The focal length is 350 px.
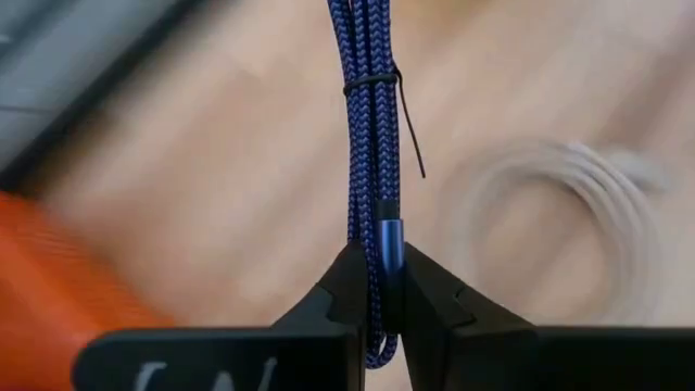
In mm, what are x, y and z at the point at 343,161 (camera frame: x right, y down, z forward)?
(-4, -24, 222)

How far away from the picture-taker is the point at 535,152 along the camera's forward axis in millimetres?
225

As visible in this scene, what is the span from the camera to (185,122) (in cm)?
22.5

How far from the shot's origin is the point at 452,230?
0.712 ft

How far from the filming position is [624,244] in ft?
0.71

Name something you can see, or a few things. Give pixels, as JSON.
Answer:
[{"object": "bundled blue braided USB cable", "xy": [369, 141]}]

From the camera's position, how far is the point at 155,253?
0.697 ft

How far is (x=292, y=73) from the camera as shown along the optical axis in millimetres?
230

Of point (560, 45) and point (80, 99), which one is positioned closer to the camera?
point (80, 99)

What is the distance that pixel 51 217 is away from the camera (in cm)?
20.3

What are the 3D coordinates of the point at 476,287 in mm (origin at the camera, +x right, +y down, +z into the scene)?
(76, 54, 213)

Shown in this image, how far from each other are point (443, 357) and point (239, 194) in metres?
0.18

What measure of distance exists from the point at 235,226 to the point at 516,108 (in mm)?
195

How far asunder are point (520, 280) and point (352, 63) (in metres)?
0.18

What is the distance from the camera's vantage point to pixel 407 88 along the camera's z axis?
230 millimetres

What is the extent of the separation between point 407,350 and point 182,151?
194 millimetres

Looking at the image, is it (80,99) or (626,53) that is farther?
(626,53)
